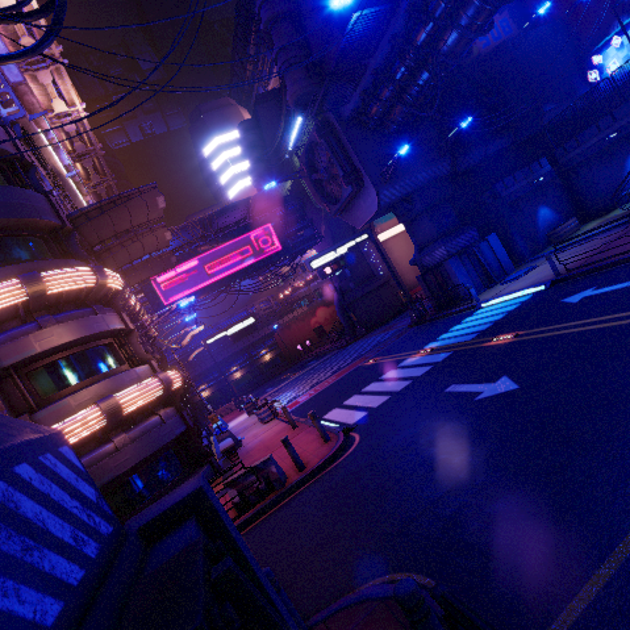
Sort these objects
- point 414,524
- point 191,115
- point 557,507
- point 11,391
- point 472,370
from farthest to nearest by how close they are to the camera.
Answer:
point 191,115, point 11,391, point 472,370, point 414,524, point 557,507

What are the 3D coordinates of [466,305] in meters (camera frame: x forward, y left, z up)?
(22.88, -8.55, 0.49)

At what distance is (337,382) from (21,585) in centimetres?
2285

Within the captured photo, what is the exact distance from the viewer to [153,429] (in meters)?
15.9

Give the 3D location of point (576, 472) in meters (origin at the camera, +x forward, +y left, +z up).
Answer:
(5.39, -3.60, -2.17)

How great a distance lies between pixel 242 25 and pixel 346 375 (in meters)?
61.9

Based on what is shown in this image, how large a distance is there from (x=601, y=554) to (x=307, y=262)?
24.1 m

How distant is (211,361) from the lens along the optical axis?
201 ft

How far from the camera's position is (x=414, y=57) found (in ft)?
58.2

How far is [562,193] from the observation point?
2705cm

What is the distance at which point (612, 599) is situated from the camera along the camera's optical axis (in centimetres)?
356

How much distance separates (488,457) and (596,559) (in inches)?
122

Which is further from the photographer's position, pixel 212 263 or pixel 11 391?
pixel 212 263

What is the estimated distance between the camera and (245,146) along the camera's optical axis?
45013mm

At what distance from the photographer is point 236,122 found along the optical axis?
6937 centimetres

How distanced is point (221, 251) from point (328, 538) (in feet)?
116

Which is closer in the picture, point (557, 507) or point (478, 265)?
point (557, 507)

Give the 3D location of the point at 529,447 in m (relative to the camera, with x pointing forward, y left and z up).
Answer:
(6.63, -3.58, -2.22)

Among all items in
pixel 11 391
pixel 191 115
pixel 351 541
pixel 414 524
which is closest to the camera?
pixel 414 524

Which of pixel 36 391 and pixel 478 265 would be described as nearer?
pixel 36 391

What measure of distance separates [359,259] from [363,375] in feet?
80.3

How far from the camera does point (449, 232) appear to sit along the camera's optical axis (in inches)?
990

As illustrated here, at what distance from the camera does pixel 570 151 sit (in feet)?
85.6
